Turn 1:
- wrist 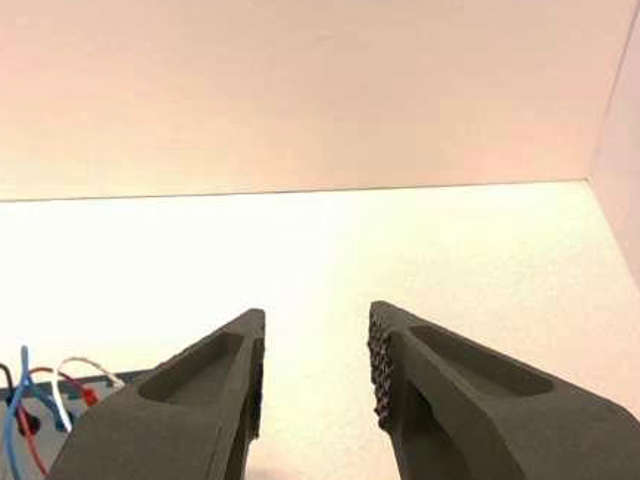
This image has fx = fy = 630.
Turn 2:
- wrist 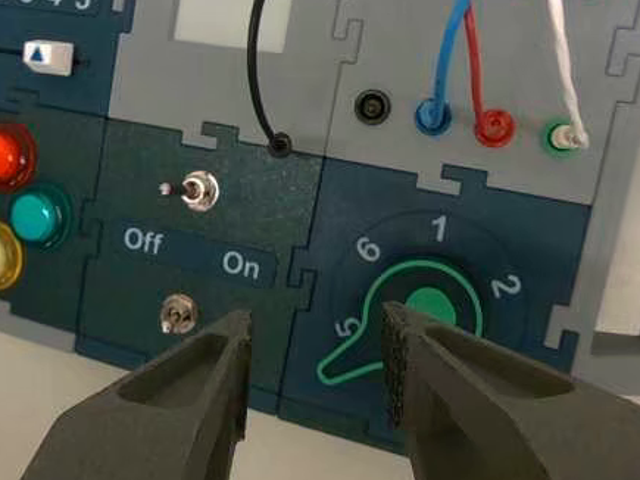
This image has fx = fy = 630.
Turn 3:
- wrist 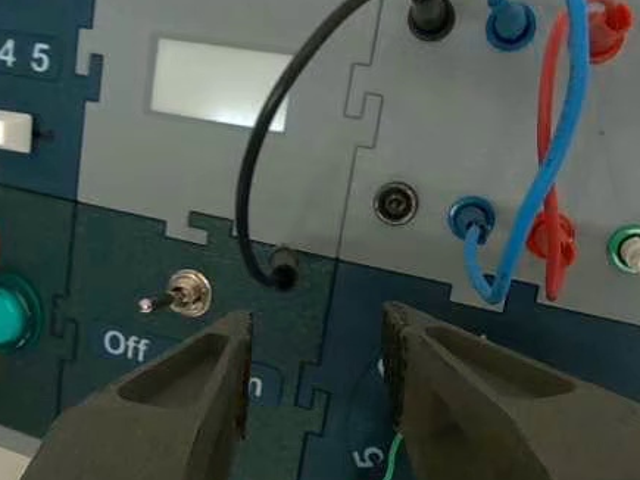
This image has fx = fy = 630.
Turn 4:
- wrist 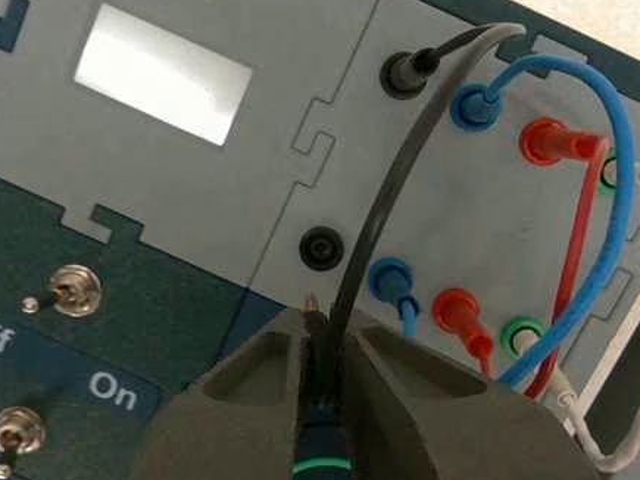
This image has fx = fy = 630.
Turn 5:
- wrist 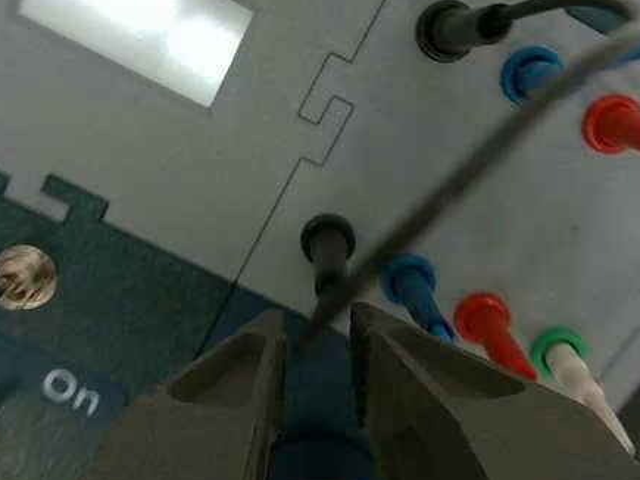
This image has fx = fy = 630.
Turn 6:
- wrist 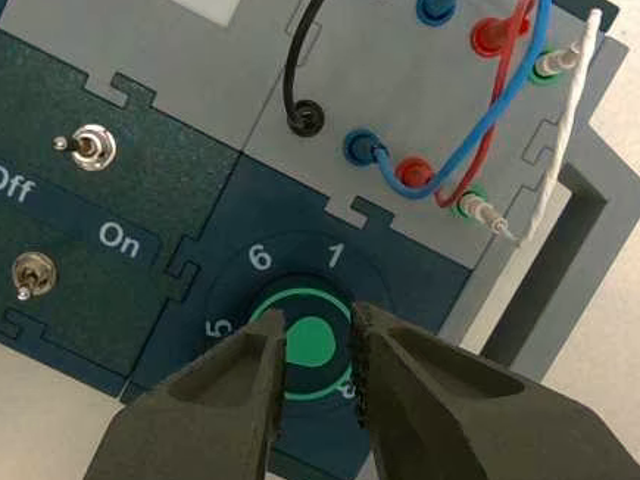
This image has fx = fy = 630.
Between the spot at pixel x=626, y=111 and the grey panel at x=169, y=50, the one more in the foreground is the grey panel at x=169, y=50.
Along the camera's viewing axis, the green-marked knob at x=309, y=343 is 0.227 m out.
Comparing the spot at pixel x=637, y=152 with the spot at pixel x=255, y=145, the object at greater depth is the spot at pixel x=637, y=152.
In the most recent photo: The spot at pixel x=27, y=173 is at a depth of 0.228 m.
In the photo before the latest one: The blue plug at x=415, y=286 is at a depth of 0.156 m.
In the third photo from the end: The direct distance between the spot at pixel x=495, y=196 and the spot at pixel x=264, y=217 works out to 0.071 m.
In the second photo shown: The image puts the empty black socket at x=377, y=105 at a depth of 0.242 m.
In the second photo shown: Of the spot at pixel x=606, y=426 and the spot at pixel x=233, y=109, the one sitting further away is the spot at pixel x=233, y=109.
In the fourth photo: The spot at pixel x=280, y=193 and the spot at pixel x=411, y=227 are 0.041 m apart.
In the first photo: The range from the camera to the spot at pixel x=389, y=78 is 0.562 m.
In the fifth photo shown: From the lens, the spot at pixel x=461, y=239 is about 0.161 m away.
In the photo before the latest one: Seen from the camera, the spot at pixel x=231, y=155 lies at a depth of 0.152 m.
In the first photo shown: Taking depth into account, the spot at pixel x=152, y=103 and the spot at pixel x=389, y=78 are 0.219 m apart.
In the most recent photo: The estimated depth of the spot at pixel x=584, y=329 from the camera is 0.349 m.
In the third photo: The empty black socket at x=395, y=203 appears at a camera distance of 0.199 m.
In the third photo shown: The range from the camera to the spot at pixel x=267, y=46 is 0.202 m.
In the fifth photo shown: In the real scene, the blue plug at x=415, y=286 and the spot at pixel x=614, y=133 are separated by 0.058 m, point to point.
